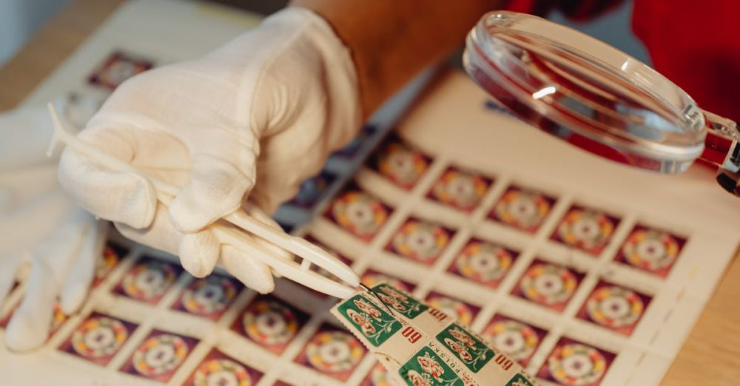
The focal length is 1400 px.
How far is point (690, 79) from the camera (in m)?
0.642
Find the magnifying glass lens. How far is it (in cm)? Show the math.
Position in the image: (585, 91)
Edge pixels: (468, 35), (703, 149)
Apparent span = √((703 - 468)² + (149 - 35)²) = 261 px
Physical span ≈ 10.0 cm
Depth = focal length × physical span / apparent span = 1400 × 10.0 / 261 = 53.6 cm
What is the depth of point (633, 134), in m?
0.525
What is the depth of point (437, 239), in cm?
63.6
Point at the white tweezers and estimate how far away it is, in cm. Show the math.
Position in the image: (237, 221)
Edge pixels: (53, 132), (355, 290)
Apparent span = √((355 - 53)² + (290 - 132)²) = 341 px
Physical span ≈ 12.8 cm
Depth = focal length × physical span / apparent span = 1400 × 12.8 / 341 = 52.6 cm
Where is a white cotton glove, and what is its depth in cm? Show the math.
Position in the image: (221, 139)
Edge pixels: (101, 217), (348, 52)
Apparent span = √((348 - 101)² + (217 - 52)²) = 297 px
Physical span ≈ 12.1 cm
Depth = focal length × physical span / apparent span = 1400 × 12.1 / 297 = 57.0 cm
